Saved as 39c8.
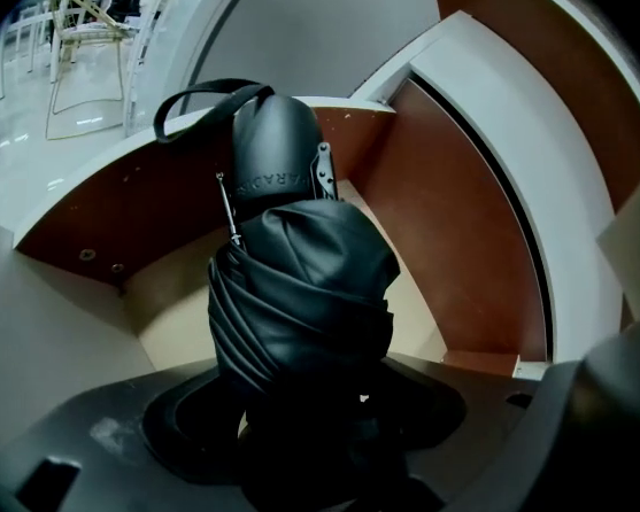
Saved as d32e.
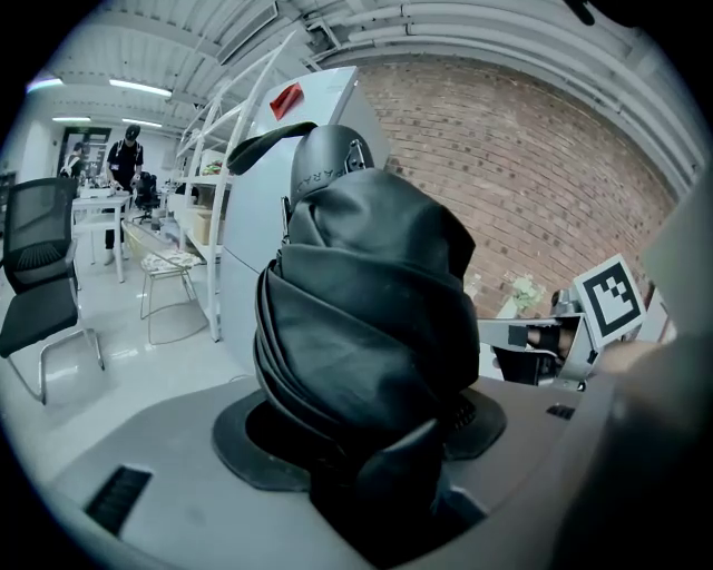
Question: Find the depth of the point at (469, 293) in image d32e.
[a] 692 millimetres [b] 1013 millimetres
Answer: [a] 692 millimetres

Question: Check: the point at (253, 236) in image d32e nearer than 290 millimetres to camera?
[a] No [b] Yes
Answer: [a] No

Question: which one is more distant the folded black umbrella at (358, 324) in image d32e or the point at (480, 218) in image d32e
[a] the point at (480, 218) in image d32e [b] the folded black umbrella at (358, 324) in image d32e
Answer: [a] the point at (480, 218) in image d32e

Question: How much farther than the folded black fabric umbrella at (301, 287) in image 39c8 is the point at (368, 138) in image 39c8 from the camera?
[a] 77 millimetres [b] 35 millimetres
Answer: [a] 77 millimetres

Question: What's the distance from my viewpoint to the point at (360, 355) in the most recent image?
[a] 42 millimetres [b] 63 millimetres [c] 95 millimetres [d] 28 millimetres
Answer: [b] 63 millimetres

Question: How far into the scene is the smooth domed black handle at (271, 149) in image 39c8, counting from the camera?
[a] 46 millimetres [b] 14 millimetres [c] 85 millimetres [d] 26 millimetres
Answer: [c] 85 millimetres

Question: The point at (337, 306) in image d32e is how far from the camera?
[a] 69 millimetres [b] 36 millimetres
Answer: [a] 69 millimetres

